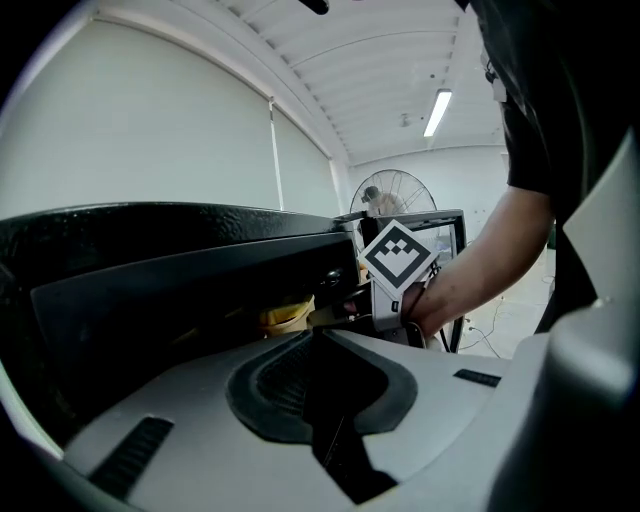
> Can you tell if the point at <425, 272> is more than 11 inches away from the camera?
nope
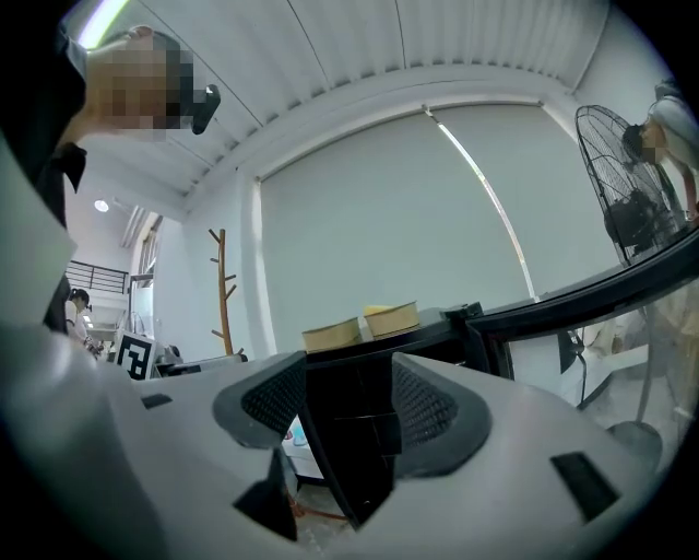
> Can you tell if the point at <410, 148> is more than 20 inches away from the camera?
yep
